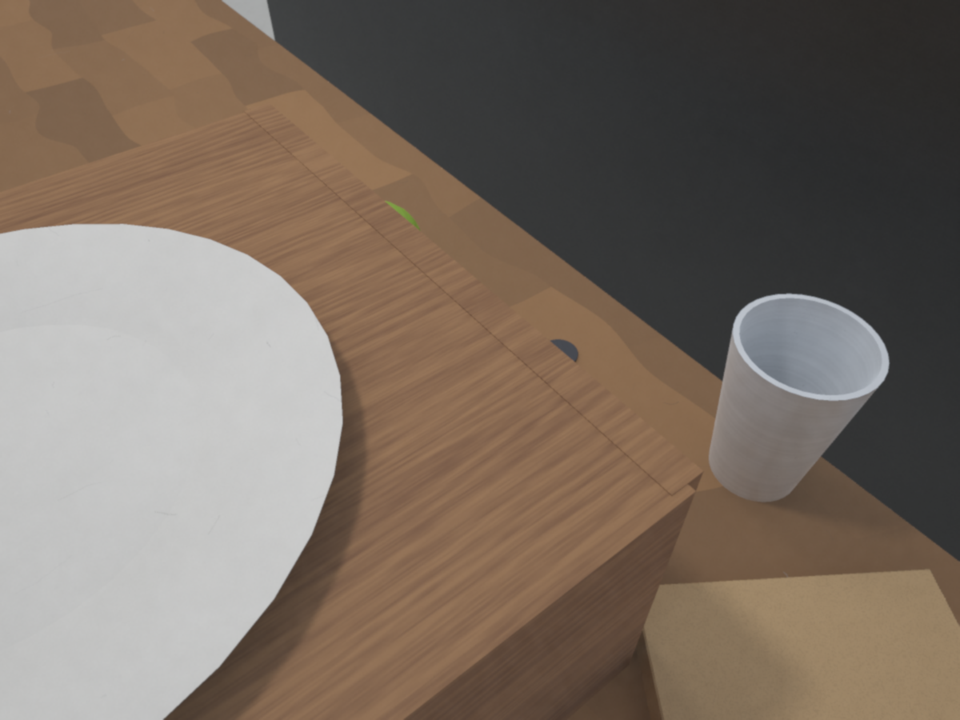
Q: If you measured straight from the cup near (779, 416) to pixel (331, 630) with a ruler, what would you get? Roughly is fine.
A: 236 mm.
Q: Are the camera and pixel (514, 57) less than 2000 mm apart?
A: Yes.
Q: If I'm looking through this camera, how far away is the cup near (779, 416)? Roughly is fine.
A: 345 mm.
Q: what is distance of pixel (171, 250) to the camera
Roughly is fine.
A: 301 mm.
Q: distance camera pixel (97, 498)
Roughly is fine.
A: 231 mm.
Q: Depth reading at pixel (331, 630)? Roughly is fine.
A: 206 mm.
Q: Compute the depth of pixel (750, 638) in camera coordinates. Roughly is fine.
A: 333 mm.
